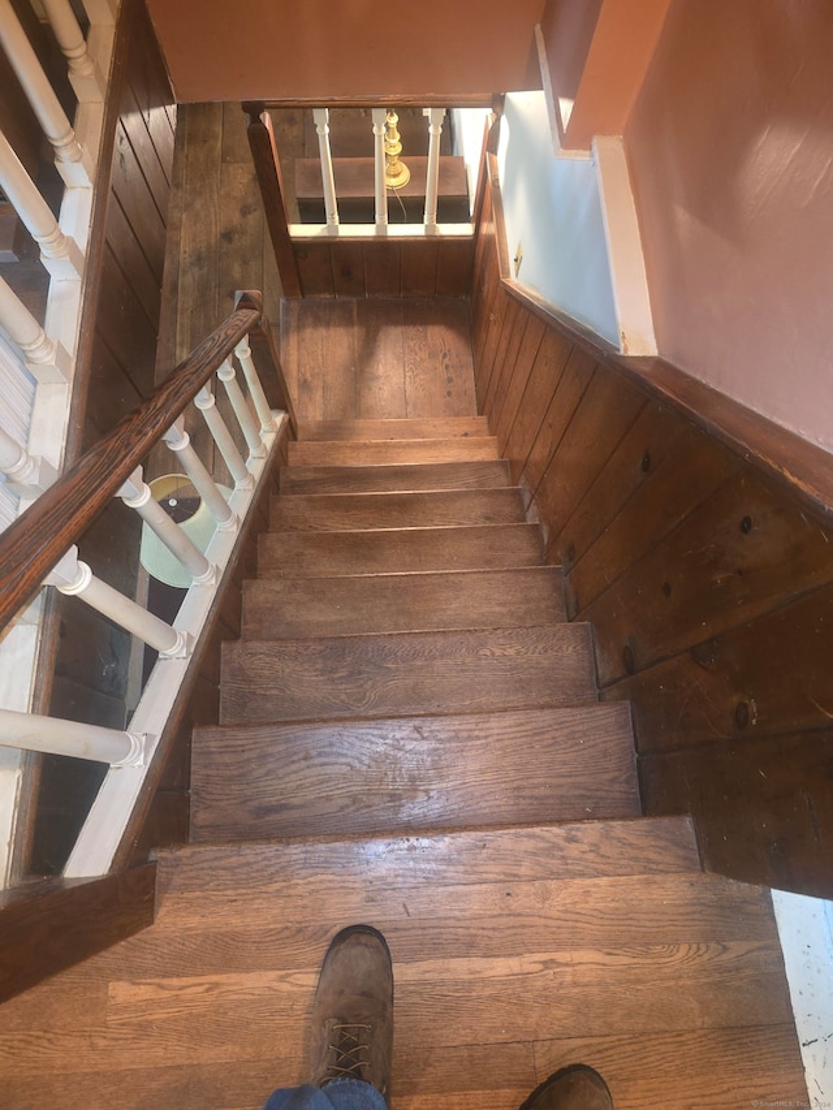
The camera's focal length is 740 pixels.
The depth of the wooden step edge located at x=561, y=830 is 1.2 m.
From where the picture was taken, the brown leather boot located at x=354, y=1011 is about 1.1 m away.
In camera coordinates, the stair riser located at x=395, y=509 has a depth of 2.1 m.
